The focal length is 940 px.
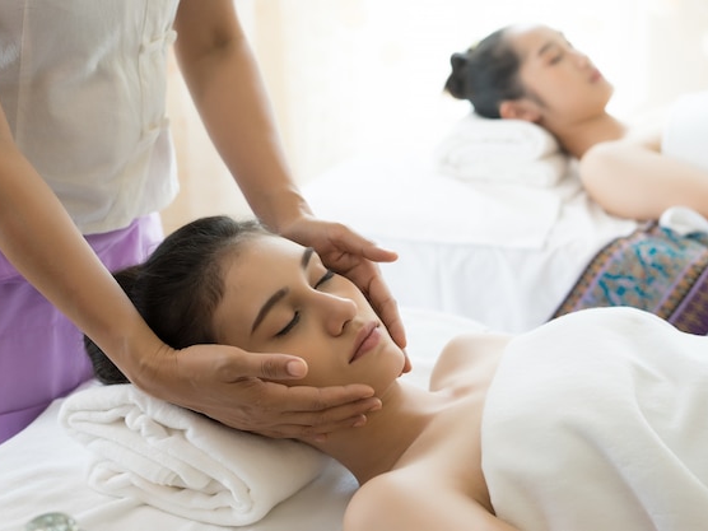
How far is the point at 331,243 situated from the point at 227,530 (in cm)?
43

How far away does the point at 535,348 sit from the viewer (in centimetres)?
126

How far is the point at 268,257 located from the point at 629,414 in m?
0.51

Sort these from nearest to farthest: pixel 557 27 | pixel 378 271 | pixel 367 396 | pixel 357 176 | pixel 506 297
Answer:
pixel 367 396 < pixel 378 271 < pixel 506 297 < pixel 357 176 < pixel 557 27

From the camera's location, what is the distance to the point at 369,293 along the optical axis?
54.8 inches

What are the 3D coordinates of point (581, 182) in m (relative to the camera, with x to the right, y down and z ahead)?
(0.62, -0.22, 2.53)

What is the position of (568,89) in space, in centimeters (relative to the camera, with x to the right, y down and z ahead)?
(60, -49, 261)

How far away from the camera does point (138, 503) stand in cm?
129

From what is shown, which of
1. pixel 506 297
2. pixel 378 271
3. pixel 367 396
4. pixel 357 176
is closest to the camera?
pixel 367 396

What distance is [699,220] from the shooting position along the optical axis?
7.00ft

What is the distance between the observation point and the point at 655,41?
3280mm

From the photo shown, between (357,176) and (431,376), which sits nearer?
(431,376)

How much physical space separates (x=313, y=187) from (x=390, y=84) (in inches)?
40.4

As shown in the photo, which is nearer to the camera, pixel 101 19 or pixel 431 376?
pixel 101 19

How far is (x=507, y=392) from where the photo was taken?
119 centimetres

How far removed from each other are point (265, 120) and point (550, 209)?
0.98 meters

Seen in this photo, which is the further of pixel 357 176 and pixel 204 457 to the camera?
pixel 357 176

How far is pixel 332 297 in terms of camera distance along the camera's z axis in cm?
123

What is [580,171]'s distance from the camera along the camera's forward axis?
2455 mm

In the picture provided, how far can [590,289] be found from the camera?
203cm

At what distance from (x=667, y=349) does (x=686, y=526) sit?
276 mm

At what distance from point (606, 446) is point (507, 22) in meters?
2.50

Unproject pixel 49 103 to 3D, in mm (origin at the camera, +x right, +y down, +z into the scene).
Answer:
(-413, -219, 1273)
